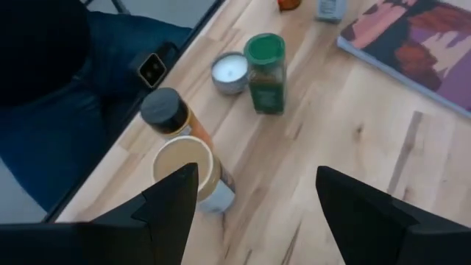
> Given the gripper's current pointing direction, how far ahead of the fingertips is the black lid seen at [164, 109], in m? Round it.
0.14m along the approach axis.
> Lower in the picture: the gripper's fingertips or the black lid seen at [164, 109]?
In the picture, the gripper's fingertips appear lower than the black lid seen at [164, 109].
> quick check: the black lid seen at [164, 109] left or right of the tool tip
My answer: left.
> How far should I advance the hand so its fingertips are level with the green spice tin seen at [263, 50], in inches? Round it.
7in ahead.
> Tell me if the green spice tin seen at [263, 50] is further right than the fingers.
Yes.
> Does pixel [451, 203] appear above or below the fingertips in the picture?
Pixel [451, 203] appears below the fingertips in the picture.
